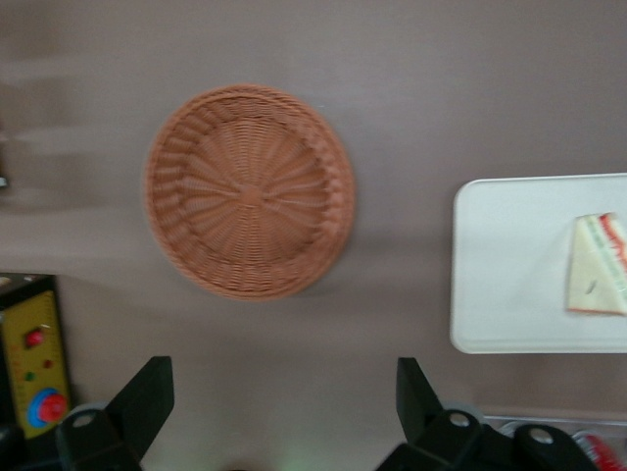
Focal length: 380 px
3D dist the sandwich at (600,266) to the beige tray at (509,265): 4.9 inches
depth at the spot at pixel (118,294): 24.6 inches
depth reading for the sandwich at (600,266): 21.4 inches
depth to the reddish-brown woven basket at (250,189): 21.8 inches
